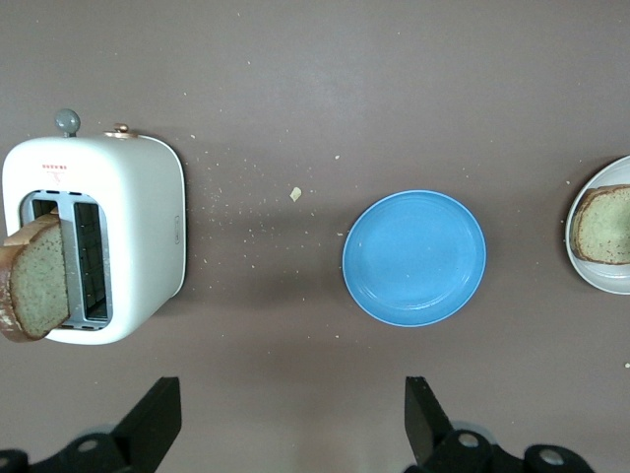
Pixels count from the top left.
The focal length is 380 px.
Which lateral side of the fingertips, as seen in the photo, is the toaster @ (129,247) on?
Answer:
left
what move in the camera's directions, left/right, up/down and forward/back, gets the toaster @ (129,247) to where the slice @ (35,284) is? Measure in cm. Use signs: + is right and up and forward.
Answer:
[-7.0, -3.3, -3.8]
